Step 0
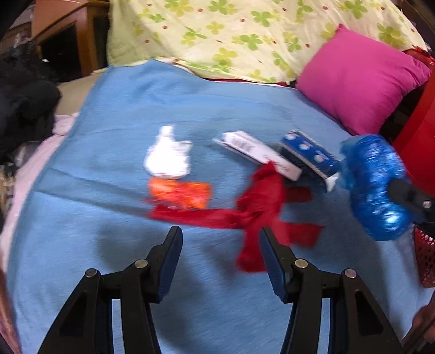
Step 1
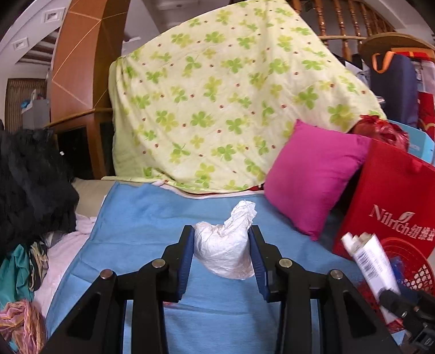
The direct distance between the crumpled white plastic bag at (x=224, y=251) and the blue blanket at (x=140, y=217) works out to 55.9 cm.
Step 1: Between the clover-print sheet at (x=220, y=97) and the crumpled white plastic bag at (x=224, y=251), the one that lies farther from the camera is the clover-print sheet.
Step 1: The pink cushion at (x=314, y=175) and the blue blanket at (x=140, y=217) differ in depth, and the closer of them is the pink cushion.
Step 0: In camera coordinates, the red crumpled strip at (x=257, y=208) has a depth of 16.2 cm.
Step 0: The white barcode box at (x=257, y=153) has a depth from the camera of 21.3 cm.
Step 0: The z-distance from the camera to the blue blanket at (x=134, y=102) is 37.6 cm.
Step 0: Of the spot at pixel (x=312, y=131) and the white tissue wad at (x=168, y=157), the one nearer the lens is the white tissue wad at (x=168, y=157).
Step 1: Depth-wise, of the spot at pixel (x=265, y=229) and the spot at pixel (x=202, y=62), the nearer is the spot at pixel (x=265, y=229).
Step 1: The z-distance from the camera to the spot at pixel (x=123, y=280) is 6.6 cm.
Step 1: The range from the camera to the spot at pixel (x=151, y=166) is 94.6 cm.
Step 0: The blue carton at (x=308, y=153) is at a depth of 18.7 cm.
